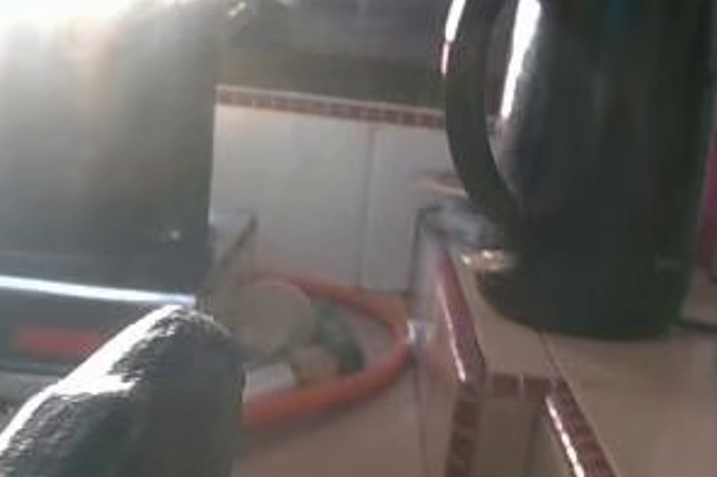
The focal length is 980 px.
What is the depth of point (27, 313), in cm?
62.4
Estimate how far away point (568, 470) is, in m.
0.449
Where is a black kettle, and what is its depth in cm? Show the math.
Position in the image: (592, 105)
Edge pixels: (444, 115), (707, 136)
Span in pixels = sqrt((707 - 444)^2 + (136 - 115)^2) = 264 px
Real span ≈ 17.0 cm
Depth = focal length * real span / span in pixels = 980 * 17.0 / 264 = 63.1 cm
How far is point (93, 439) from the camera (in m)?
0.069
